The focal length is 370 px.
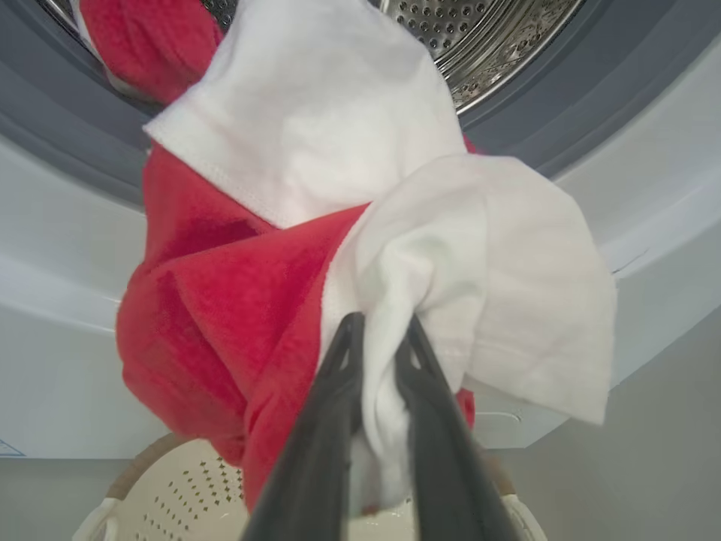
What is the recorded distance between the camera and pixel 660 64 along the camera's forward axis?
0.180 metres

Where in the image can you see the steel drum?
(484, 37)

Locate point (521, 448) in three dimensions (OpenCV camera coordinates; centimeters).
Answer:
(20.8, 23.1, 45.3)

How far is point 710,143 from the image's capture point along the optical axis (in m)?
0.171

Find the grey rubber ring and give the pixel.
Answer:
(11, 135)

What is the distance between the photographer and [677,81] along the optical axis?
0.558ft

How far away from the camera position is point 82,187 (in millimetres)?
208

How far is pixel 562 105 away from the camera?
22.2 centimetres

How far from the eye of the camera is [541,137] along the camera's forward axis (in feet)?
0.723

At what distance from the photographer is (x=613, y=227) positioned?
0.211 m

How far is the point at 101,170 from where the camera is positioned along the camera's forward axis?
0.208m

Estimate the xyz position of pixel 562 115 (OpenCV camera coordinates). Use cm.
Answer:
(12.3, -9.5, 22.0)
